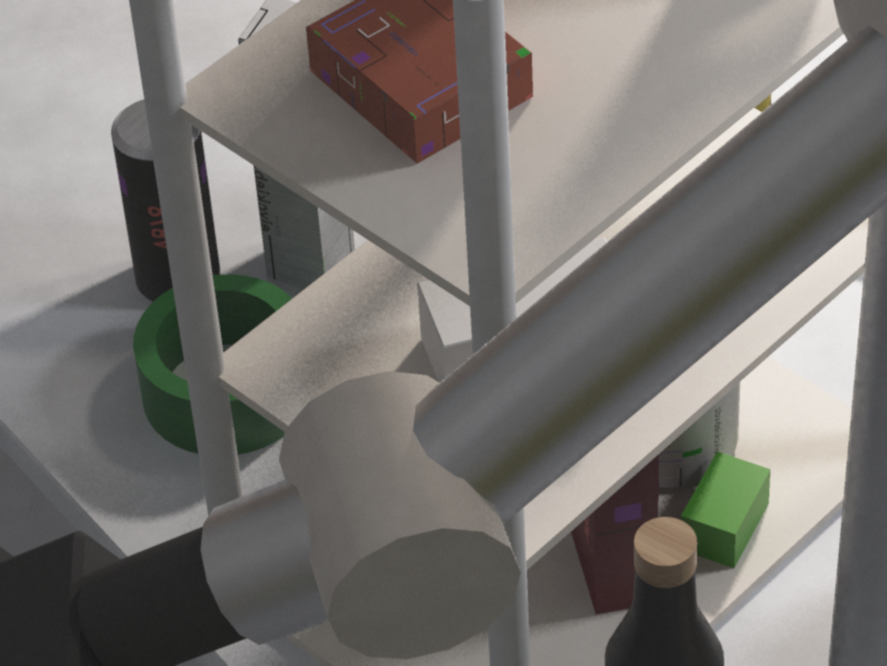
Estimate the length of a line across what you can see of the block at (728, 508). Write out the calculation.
True size ≈ 4.1 cm
Edges: (695, 491), (757, 524)
Size in pixels = √((757 − 695)² + (524 − 491)²) = 70 px
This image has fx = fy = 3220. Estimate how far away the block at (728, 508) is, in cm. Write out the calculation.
Distance from the camera = focal length × true size / size in pixels = 3220 × 4.1 / 70 = 188.6 cm
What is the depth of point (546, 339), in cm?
117.4
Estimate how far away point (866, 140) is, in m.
1.173
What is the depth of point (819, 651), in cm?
178.3
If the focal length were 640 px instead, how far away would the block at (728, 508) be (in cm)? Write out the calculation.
Distance from the camera = focal length × true size / size in pixels = 640 × 4.1 / 70 = 37.5 cm
